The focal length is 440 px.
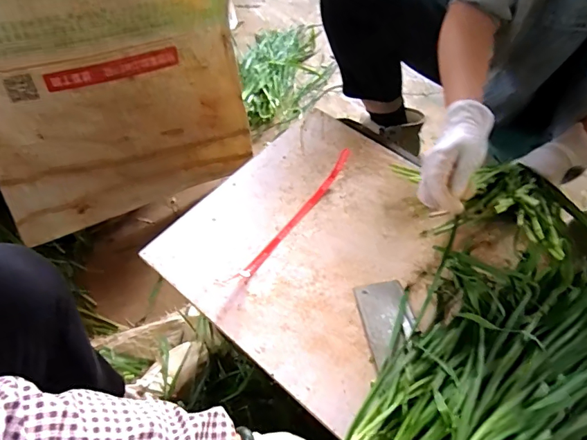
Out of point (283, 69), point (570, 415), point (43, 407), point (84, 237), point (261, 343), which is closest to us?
point (43, 407)

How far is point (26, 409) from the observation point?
31.3 centimetres

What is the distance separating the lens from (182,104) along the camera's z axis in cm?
85.2

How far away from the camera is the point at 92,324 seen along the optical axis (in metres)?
0.809

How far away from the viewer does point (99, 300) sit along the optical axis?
0.840 m

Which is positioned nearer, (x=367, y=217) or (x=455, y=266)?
(x=455, y=266)

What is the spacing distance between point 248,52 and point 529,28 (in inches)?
27.89

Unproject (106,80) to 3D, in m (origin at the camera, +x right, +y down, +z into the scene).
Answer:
(-0.324, -0.241, 0.761)

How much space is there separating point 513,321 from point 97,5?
0.739m

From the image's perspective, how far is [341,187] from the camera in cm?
64.3

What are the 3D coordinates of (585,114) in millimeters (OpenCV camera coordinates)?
(423, -153, 637)

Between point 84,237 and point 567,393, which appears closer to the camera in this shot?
point 567,393

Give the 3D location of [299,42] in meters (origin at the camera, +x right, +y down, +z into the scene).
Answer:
(0.016, -0.476, 1.181)

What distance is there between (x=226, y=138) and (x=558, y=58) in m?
0.598

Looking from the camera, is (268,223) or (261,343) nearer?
(261,343)

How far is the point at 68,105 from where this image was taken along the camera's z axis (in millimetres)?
754

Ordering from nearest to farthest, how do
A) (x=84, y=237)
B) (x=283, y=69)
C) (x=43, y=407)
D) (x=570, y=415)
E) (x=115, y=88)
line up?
(x=43, y=407) → (x=570, y=415) → (x=115, y=88) → (x=84, y=237) → (x=283, y=69)

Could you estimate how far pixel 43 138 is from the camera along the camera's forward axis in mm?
766

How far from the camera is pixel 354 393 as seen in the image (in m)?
0.500

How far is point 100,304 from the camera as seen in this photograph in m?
0.837

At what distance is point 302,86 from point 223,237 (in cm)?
65.0

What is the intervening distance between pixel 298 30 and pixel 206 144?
1.660 feet

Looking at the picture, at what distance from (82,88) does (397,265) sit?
0.598 m
